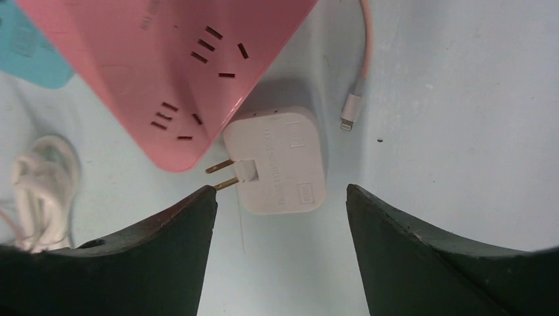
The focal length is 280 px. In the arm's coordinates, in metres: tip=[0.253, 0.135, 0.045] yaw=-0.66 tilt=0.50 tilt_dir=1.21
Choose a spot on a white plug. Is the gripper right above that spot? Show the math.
White plug: at (270, 137)
Where the gripper would land: (286, 173)
Gap right in the picture: about -0.009 m
Gap up in the picture: about 0.023 m
Picture right, in the arm's axes = (cos(yaw), sin(yaw)) = (cos(-0.66), sin(-0.66)) = (0.790, -0.613)
Picture up, in the arm's axes = (-sin(yaw), cos(yaw)) = (0.613, 0.790)
Move = gap right * picture right + gap up * picture up = -0.009 * (0.790, -0.613) + 0.023 * (0.613, 0.790) = (0.007, 0.024) m
New position = tip + move = (0.253, 0.135) + (0.007, 0.024) = (0.260, 0.159) m
Length of the move = sqrt(0.007^2 + 0.024^2) = 0.025 m
Lined up (within 0.02 m)? 0.025 >= 0.02, so no
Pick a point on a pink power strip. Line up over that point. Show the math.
Pink power strip: at (171, 57)
Where the gripper would land: (286, 173)
Gap right in the picture: about -0.049 m
Gap up in the picture: about 0.067 m
Picture right, in the arm's axes = (cos(yaw), sin(yaw)) = (cos(-0.66), sin(-0.66)) = (0.790, -0.613)
Picture up, in the arm's axes = (-sin(yaw), cos(yaw)) = (0.613, 0.790)
Move = gap right * picture right + gap up * picture up = -0.049 * (0.790, -0.613) + 0.067 * (0.613, 0.790) = (0.002, 0.083) m
New position = tip + move = (0.253, 0.135) + (0.002, 0.083) = (0.255, 0.218) m
Length of the move = sqrt(0.002^2 + 0.083^2) = 0.083 m
Lined up before moving (within 0.02 m)? 0.083 >= 0.02, so no
